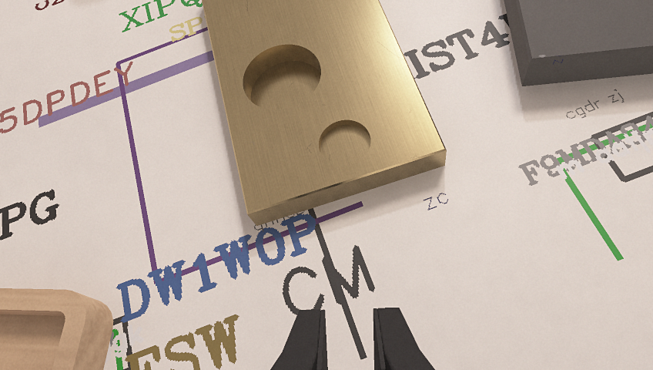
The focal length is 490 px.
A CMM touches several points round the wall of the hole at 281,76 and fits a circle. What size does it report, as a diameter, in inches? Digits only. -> 1
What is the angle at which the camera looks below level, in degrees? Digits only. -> 63
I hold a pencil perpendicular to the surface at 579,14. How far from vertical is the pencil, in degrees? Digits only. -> 0
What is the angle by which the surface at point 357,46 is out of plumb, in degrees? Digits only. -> 90
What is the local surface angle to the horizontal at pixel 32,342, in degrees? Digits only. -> 0
